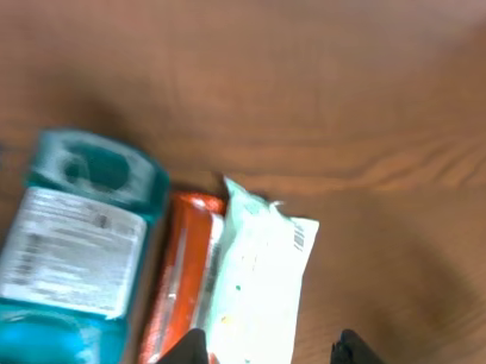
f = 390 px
> Which should a helper touch first if told to work through the objects from left to right in this photo, the pale green packet at x=259, y=292 or the red-orange packet at x=179, y=286?
a) the pale green packet b) the red-orange packet
b) the red-orange packet
> Which direction should a lid resting on the teal bottle at x=62, y=280 be shifted in the image to cover the pale green packet at x=259, y=292 instead, left or right?
a) right b) left
a) right
> If a robot told to pick up whichever of the red-orange packet at x=179, y=286 or the teal bottle at x=62, y=280 is on the right grabbed the wrong one, which did it grab?
a) the teal bottle b) the red-orange packet
a) the teal bottle
